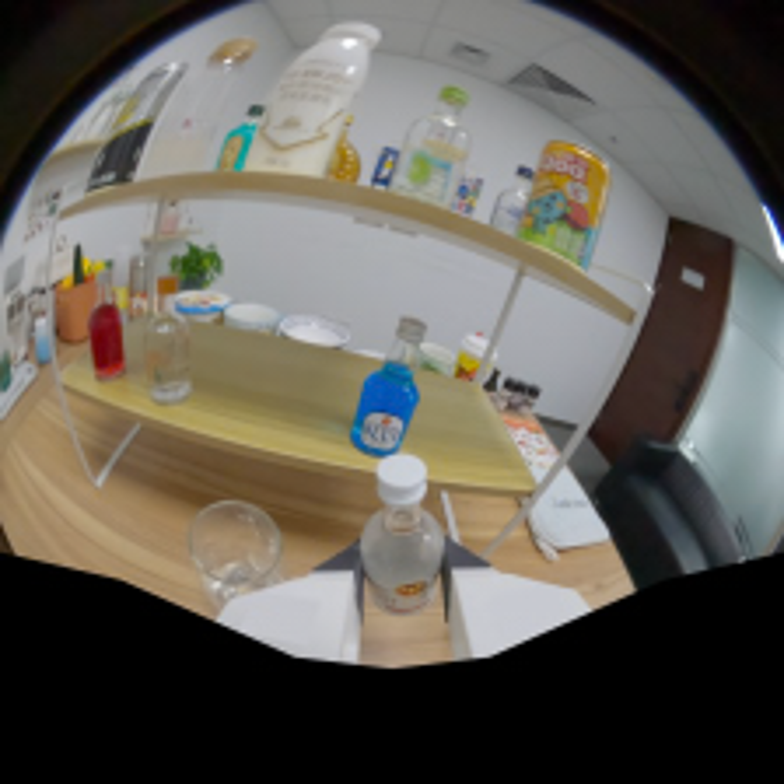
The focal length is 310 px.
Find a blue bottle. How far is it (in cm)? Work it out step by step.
Location: (390, 397)
Edge pixels: (374, 452), (411, 320)
Apparent size = √((411 - 374)² + (452 - 320)²) = 137 px
True size ≈ 9.5 cm
Distance from the camera = focal length × true size / apparent size = 310 × 9.5 / 137 = 21.5 cm
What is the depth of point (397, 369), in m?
0.20
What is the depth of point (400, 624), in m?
0.24
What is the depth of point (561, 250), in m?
0.15
